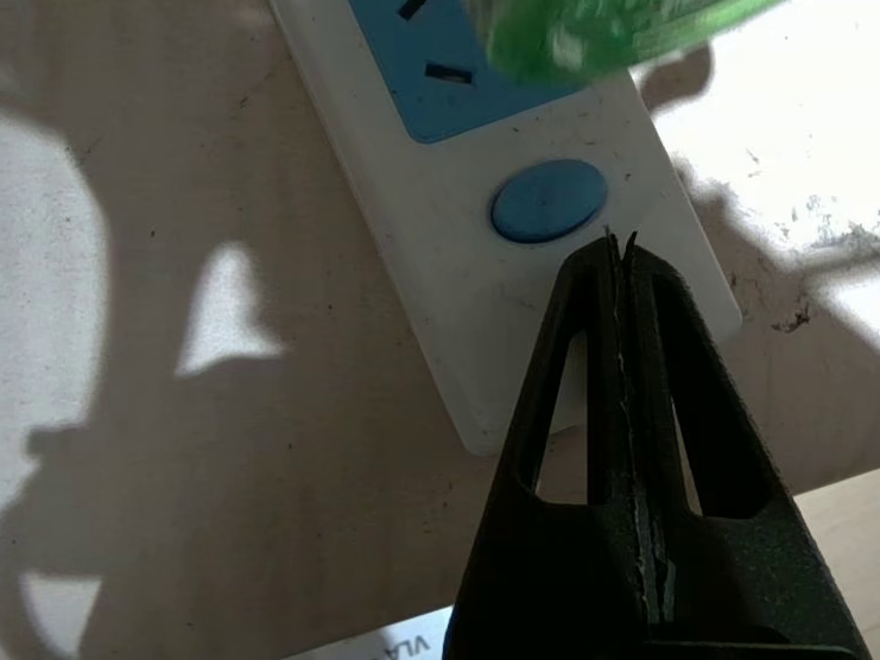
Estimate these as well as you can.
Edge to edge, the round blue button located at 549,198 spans 1.4 centimetres.
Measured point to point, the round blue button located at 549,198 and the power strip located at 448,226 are 2.0 centimetres apart.
